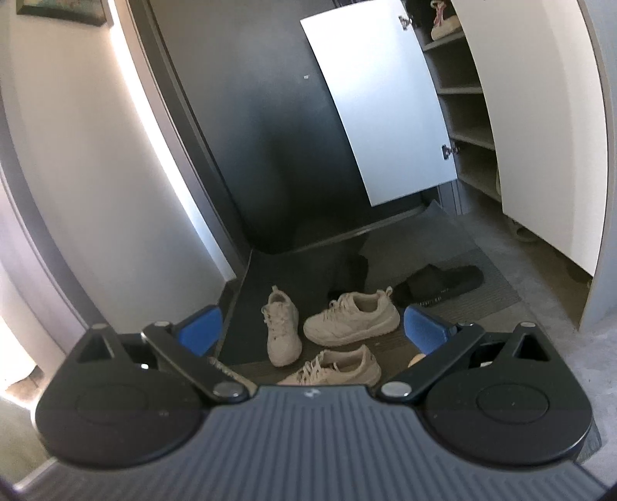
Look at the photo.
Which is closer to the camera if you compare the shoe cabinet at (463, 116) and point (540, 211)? Point (540, 211)
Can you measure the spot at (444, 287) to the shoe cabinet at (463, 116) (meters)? About 0.682m
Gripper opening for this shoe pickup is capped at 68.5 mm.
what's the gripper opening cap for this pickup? 68.5 mm
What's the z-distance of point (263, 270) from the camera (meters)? About 1.343m
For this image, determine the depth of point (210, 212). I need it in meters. About 1.144m
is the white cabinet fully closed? No, one of its doors is swung open.
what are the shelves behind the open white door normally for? They're normally used for storing shoes.
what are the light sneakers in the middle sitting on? a dark floor mat
